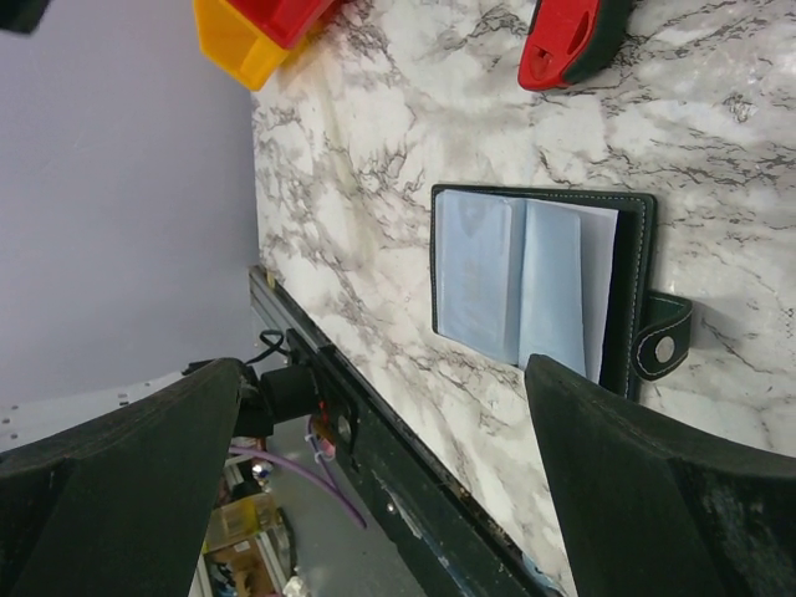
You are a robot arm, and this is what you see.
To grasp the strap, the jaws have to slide right.
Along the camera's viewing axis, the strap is 17.9 centimetres out.
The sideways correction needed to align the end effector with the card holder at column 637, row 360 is 9.3 centimetres right.
